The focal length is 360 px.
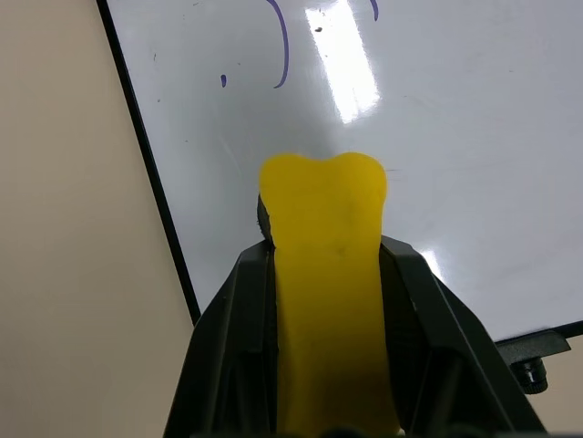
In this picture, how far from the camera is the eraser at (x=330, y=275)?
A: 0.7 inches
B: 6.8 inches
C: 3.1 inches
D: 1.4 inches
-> C
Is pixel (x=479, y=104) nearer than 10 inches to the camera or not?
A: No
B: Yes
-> B
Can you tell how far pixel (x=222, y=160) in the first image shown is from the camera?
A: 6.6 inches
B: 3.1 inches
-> A
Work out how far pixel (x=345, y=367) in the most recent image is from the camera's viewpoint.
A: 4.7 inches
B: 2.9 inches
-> B
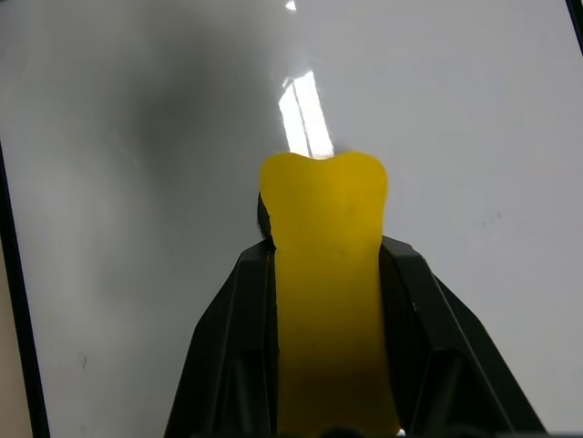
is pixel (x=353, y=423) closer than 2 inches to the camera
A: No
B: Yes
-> A
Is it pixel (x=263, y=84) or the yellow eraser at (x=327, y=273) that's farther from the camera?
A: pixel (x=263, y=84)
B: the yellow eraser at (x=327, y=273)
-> A
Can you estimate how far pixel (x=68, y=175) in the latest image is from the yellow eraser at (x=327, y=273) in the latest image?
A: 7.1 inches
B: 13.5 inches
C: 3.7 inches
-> C
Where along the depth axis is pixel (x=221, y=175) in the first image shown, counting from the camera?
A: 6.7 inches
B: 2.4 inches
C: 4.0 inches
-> A
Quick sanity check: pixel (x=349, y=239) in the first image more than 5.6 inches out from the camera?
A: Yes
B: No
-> B
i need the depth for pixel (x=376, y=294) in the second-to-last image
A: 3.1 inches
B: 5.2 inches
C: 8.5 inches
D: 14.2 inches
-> A
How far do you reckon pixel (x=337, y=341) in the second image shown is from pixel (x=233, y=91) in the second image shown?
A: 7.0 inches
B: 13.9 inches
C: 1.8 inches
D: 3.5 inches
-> D
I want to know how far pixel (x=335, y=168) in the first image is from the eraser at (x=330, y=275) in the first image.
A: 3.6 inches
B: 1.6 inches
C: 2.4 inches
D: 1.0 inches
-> D
